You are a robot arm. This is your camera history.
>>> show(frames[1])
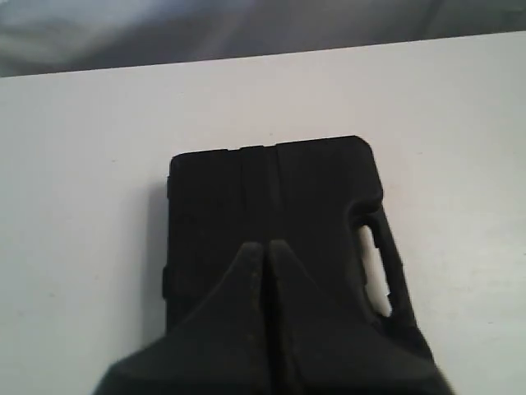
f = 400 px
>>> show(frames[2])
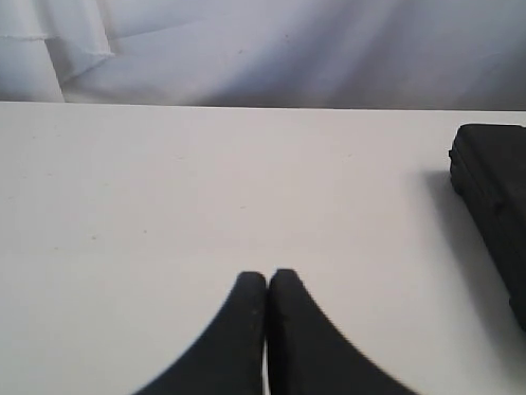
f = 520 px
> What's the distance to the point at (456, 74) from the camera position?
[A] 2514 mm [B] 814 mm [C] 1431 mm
[B] 814 mm
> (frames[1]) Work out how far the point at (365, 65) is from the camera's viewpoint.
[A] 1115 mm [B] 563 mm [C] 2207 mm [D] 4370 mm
[B] 563 mm
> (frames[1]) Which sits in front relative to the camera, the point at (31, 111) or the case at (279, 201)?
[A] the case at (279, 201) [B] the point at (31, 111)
[A] the case at (279, 201)
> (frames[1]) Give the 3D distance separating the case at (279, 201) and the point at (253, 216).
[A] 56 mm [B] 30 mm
[B] 30 mm
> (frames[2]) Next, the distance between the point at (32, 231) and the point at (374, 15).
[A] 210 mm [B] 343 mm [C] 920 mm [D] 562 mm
[D] 562 mm
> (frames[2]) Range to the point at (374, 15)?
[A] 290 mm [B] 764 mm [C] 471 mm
[B] 764 mm
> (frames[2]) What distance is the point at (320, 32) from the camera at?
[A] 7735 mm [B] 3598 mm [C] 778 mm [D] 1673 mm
[C] 778 mm
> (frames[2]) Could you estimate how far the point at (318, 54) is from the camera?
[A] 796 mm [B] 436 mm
[A] 796 mm
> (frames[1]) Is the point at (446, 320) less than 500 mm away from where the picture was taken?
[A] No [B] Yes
[B] Yes
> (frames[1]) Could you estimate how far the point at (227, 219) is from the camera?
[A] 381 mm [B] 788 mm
[A] 381 mm
